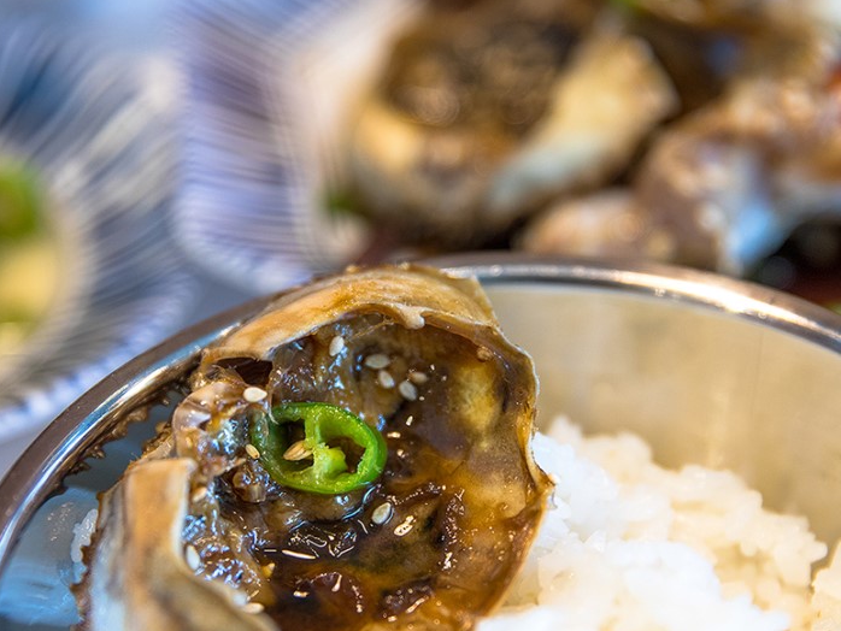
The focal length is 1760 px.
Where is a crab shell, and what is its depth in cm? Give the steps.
Location: (492, 141)
Opposite edges: (354, 189), (644, 42)
Apparent size = √((644 − 354)² + (189 − 42)²) = 325 px
True size ≈ 7.8 cm
Depth = focal length × true size / apparent size = 1760 × 7.8 / 325 = 42.2 cm
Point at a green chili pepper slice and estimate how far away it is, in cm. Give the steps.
Location: (318, 447)
Opposite edges: (251, 431), (384, 463)
Apparent size = √((384 − 251)² + (463 − 431)²) = 137 px
True size ≈ 1.7 cm
Depth = focal length × true size / apparent size = 1760 × 1.7 / 137 = 21.8 cm
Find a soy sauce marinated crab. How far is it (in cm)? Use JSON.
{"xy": [318, 501], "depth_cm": 22.5}
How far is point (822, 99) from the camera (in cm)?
38.0
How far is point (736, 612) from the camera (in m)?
0.22
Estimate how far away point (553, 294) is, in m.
0.25
